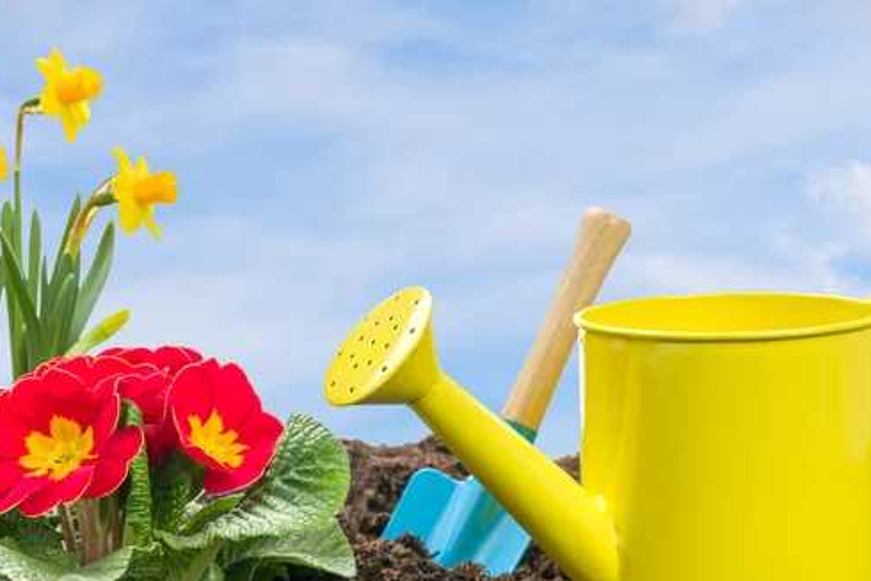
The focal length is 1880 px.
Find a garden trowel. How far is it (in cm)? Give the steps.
Position in the image: (527, 407)
Edge pixels: (441, 564), (612, 215)
Size in the image = √((612 − 441)² + (564 − 215)²) = 389 px
True size ≈ 14.8 cm
Distance = focal length × true size ÷ size in the image = 1880 × 14.8 ÷ 389 = 71.5 cm
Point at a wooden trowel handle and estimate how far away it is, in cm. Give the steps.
Position in the image: (562, 313)
Edge pixels: (519, 423), (610, 214)
Size in the image = √((610 − 519)² + (423 − 214)²) = 228 px
True size ≈ 8.6 cm
Distance = focal length × true size ÷ size in the image = 1880 × 8.6 ÷ 228 = 70.9 cm
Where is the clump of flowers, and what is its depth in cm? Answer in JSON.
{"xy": [141, 489], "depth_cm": 57.6}
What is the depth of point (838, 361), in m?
0.598
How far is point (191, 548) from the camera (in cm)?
57.9
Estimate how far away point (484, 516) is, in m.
0.720
